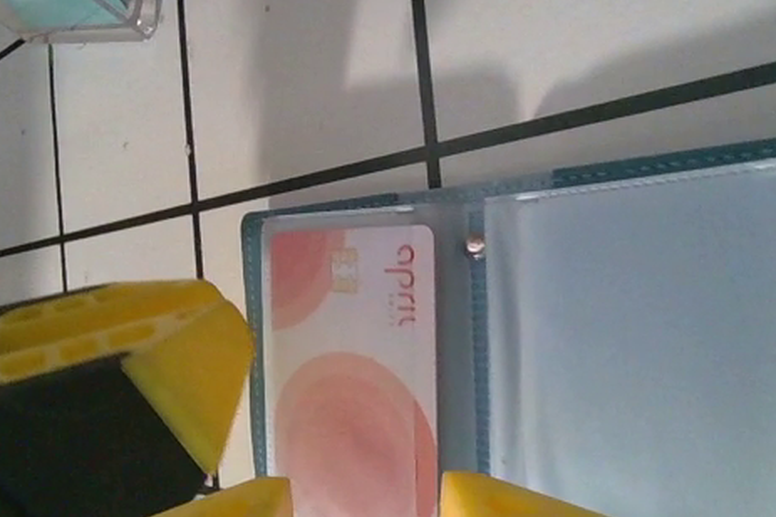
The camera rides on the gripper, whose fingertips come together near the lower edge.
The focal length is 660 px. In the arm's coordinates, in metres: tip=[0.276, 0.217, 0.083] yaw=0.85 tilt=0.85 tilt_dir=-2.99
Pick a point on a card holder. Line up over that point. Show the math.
Card holder: pixel (644, 361)
Going straight down, the gripper lands at: (574, 426)
Error right in the image ≈ 0.016 m
Error up in the image ≈ 0.015 m
Image right, in the arm's axes = (cos(yaw), sin(yaw)) = (cos(0.85), sin(0.85)) = (0.660, 0.751)
Image up, in the arm's axes = (-sin(yaw), cos(yaw)) = (-0.751, 0.660)
Move = error right · image right + error up · image up = 0.016 · (0.660, 0.751) + 0.015 · (-0.751, 0.660) = (-0.001, 0.022) m
New position = tip + move = (0.276, 0.217) + (-0.001, 0.022) = (0.275, 0.239) m
Distance to move = √((-0.001)² + 0.022²) = 0.022 m
Already lined up (within 0.02 m)? 0.022 ≥ 0.02, so no
